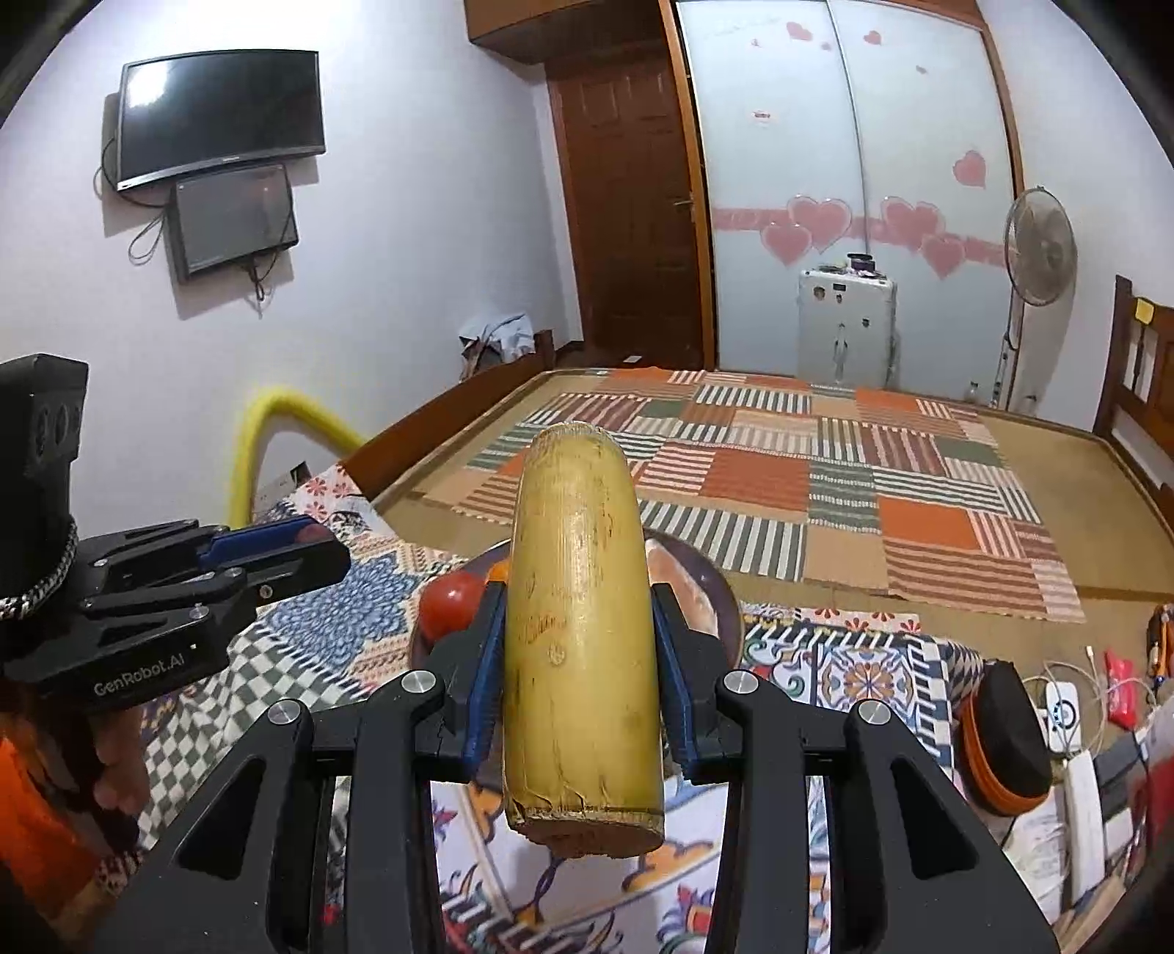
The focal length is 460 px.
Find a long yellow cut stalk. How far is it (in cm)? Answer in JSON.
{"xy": [579, 630], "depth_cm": 8.7}
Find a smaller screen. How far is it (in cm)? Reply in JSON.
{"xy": [232, 218], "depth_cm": 81.2}
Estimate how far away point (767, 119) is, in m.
1.295
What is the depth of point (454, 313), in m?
1.869
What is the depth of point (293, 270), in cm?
111.3
